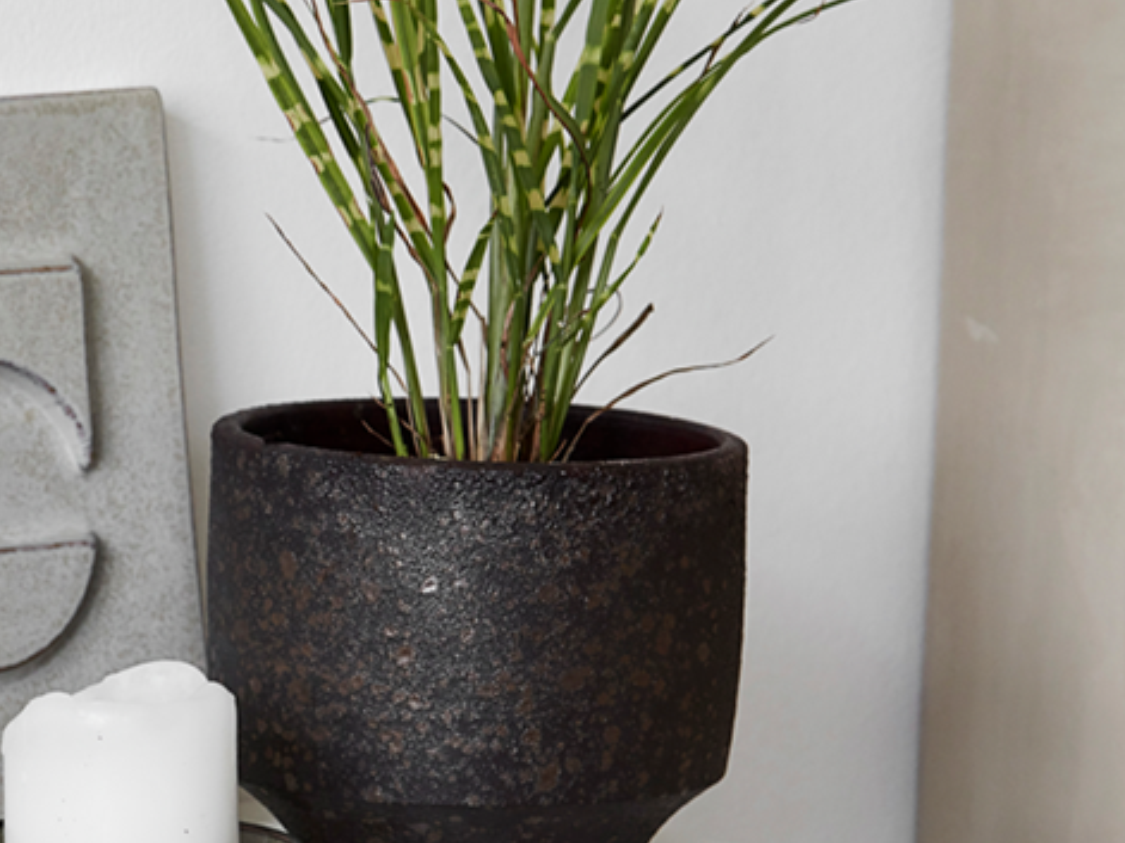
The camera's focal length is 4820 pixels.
The dark textured ceramic pot @ column 476, row 645 appears at a camera distance of 1.36 meters.
The point at column 1056, row 614 appears at a camera distance of 1.60 meters.
The white pillar candle @ column 125, row 777 appears at a camera distance of 1.32 meters.
The point at column 137, row 598 appears at a camera distance of 1.48 meters.
The point at column 567, row 545 appears at a camera distance of 1.36 meters.
The point at column 650, row 495 appears at a camera distance of 1.36 meters.
